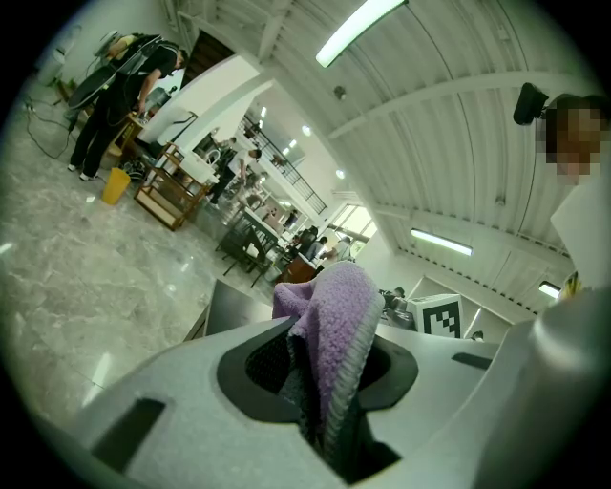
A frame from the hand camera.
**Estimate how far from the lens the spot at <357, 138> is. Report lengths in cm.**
About 208 cm.

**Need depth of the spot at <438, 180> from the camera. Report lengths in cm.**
About 159 cm.

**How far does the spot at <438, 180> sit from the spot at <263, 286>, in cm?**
About 312 cm.

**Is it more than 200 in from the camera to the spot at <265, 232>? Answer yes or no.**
No.

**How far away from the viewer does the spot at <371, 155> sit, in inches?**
About 86 in.

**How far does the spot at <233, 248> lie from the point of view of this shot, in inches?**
About 89 in.

